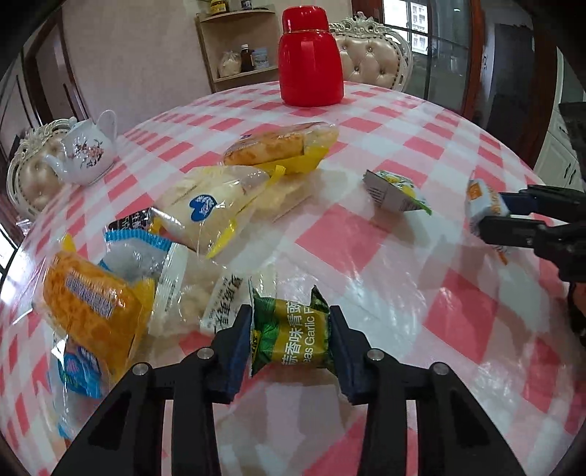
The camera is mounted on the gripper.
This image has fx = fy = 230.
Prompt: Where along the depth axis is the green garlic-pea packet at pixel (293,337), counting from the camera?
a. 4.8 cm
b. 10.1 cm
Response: b. 10.1 cm

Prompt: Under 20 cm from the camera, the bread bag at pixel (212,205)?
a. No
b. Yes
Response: b. Yes

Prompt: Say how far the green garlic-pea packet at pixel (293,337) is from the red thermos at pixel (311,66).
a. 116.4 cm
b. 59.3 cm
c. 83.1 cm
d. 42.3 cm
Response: d. 42.3 cm

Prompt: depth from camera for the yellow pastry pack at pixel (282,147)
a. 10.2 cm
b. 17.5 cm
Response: b. 17.5 cm

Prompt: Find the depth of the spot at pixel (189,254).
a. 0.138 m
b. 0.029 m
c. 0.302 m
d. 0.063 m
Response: a. 0.138 m

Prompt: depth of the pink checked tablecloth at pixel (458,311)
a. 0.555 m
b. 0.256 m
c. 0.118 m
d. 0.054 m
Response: c. 0.118 m

